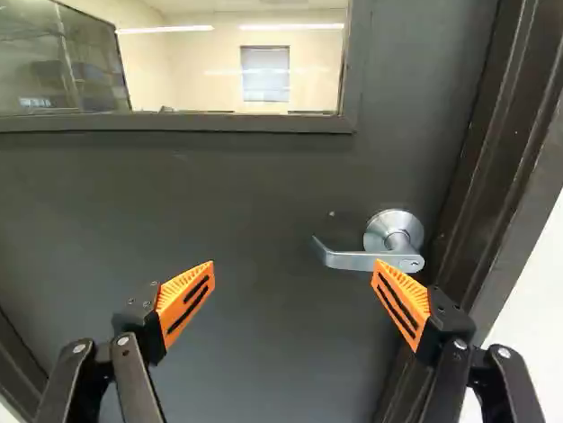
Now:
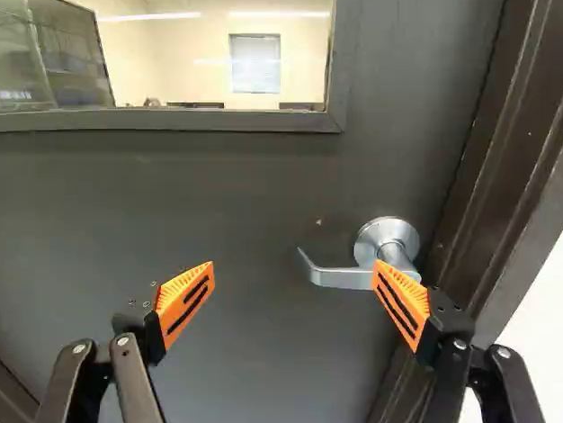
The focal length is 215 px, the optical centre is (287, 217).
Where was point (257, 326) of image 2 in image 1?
[270, 314]
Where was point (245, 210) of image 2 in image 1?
[263, 202]
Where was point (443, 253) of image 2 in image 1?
[445, 242]
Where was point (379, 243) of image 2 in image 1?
[386, 233]
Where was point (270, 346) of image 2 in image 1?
[281, 335]
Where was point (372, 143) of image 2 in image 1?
[380, 143]
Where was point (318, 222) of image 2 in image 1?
[331, 214]
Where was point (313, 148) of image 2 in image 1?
[327, 147]
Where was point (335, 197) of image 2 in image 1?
[345, 191]
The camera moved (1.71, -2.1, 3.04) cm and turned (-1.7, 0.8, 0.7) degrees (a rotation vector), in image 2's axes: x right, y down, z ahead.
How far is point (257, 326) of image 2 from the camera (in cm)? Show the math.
In image 1: (270, 314)
Lens distortion: small
Without the rotation = (270, 314) rotated by (1.7, -0.8, -0.7) degrees = (268, 307)
Disparity in y = 307 - 326 = -19 px
Pixels from centre = 307 - 217 = 90 px
Depth = (focal length * move down - pixels from centre * move ahead) / disparity = (215 * (-2.1) - 90 * 3.04) / (-19) = (-451.5 - 273.6) / (-19) = -725.1 / (-19) = 38.2 cm
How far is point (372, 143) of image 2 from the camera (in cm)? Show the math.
In image 1: (380, 143)
Lens distortion: small
Without the rotation = (380, 143) rotated by (1.7, -0.8, -0.7) degrees = (376, 135)
Disparity in y = 135 - 143 = -8 px, too small to triangulate
Depth by eye ≈ 24.7 cm
